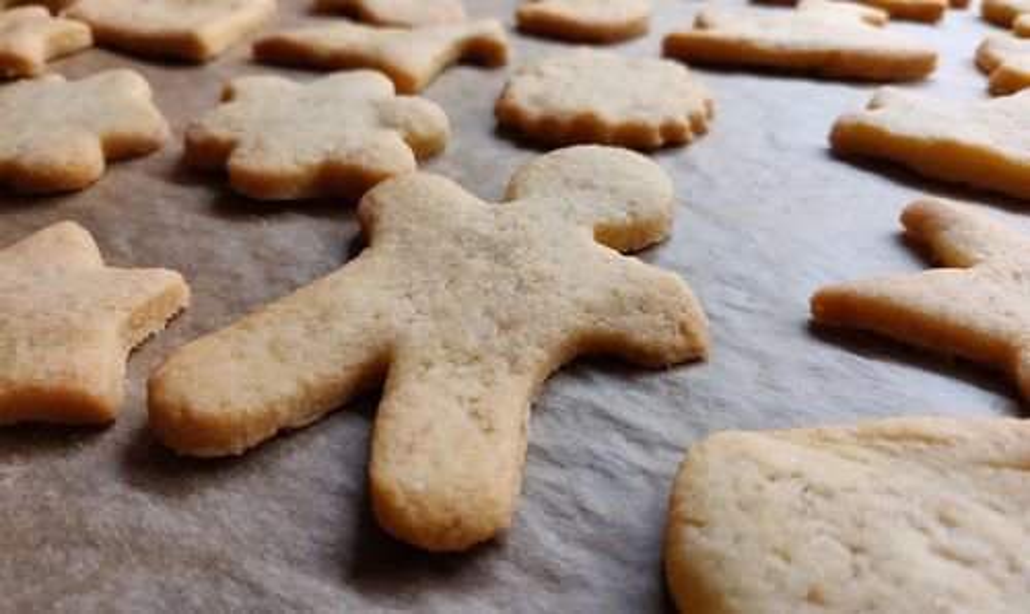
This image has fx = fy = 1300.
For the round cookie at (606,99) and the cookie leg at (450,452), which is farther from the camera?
The round cookie
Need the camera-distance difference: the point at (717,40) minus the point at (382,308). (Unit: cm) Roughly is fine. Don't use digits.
Ten centimetres
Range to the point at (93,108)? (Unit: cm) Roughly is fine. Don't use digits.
Twenty-four centimetres
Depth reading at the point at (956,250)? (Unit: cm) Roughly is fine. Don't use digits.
Twenty centimetres
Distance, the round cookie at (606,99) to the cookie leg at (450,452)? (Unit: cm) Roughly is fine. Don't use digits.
Eleven centimetres
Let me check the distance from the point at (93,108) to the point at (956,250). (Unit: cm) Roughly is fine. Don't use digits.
Sixteen centimetres
